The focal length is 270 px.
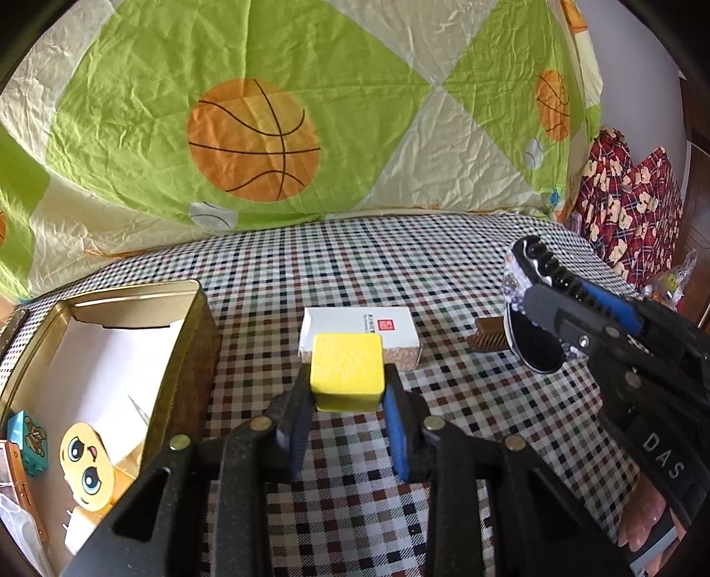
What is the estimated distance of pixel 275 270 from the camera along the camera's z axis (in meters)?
0.27

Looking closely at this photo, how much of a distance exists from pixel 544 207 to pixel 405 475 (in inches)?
23.51

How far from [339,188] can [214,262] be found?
0.18 meters

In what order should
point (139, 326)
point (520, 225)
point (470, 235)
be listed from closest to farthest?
point (139, 326) < point (470, 235) < point (520, 225)

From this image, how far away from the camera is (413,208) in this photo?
1.261 ft

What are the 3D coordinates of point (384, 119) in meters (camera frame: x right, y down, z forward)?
(0.047, -0.228, 0.279)

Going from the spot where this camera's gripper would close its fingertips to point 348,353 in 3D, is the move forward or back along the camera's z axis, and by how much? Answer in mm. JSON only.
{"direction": "back", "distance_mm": 21}

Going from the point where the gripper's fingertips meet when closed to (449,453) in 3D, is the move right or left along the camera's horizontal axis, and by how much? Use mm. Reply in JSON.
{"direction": "right", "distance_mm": 28}

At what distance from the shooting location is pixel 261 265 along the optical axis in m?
0.28

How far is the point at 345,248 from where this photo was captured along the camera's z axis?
0.31 m

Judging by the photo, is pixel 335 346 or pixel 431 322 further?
pixel 431 322

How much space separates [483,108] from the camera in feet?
0.96

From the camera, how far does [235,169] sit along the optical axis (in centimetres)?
26.5

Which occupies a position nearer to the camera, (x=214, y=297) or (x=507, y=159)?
(x=214, y=297)

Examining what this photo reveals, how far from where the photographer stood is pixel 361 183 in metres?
0.33

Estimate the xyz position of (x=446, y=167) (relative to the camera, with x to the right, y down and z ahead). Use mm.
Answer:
(146, -200, 345)

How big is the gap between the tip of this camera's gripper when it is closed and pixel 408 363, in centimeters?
6.0

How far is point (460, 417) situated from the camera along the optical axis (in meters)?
0.15

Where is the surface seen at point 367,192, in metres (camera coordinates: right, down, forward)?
(0.027, -0.148, 0.341)

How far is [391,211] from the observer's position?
0.38 meters

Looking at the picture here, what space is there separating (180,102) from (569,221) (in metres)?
0.83

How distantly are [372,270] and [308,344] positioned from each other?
0.14 meters

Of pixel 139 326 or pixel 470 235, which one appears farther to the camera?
pixel 470 235

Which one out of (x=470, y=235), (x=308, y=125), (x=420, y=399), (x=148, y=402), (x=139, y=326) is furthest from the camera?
(x=470, y=235)

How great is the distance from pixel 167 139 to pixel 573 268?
56.6 centimetres

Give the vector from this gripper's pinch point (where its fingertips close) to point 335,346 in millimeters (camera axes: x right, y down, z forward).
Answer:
(-5, -17, -19)

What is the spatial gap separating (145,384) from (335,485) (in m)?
0.15
